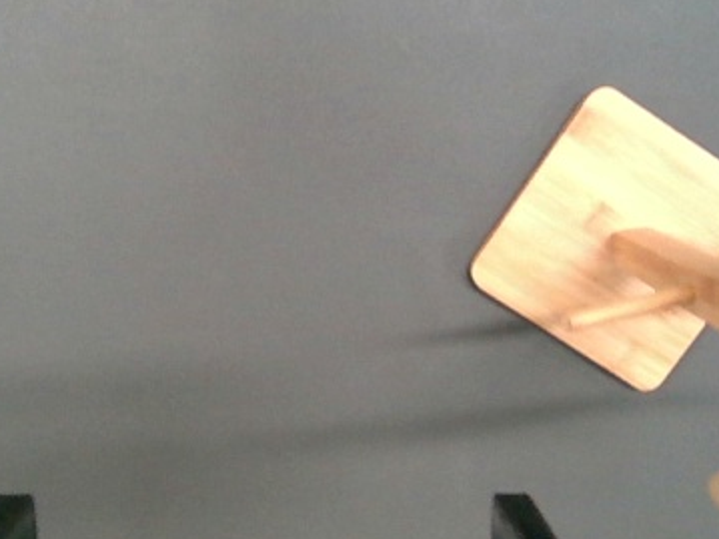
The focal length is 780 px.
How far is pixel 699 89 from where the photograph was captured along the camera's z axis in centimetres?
53.8

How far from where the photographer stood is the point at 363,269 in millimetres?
554

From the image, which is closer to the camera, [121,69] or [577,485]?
[121,69]

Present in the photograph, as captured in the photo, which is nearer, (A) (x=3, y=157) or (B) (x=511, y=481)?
(A) (x=3, y=157)

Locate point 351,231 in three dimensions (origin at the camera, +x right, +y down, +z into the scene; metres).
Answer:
(-0.007, -0.027, 0.549)

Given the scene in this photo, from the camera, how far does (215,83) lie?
52.7 cm

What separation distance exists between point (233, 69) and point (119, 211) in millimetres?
129

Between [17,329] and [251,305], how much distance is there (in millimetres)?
175

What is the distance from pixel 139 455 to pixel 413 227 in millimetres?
266

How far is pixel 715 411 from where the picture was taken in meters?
0.581

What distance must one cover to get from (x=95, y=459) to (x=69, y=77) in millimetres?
283

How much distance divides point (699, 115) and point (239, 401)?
379mm

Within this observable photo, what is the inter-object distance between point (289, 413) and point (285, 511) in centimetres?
7.8

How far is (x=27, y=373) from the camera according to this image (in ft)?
1.841

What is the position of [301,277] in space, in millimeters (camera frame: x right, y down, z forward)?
(-42, 5, 553)

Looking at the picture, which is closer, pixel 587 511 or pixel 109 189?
pixel 109 189

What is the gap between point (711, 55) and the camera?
534mm

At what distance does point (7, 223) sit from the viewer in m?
0.540

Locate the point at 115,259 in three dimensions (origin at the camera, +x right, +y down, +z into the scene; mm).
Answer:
(-176, -7, 547)

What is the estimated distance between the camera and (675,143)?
0.535 meters

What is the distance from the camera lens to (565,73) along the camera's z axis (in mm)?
533
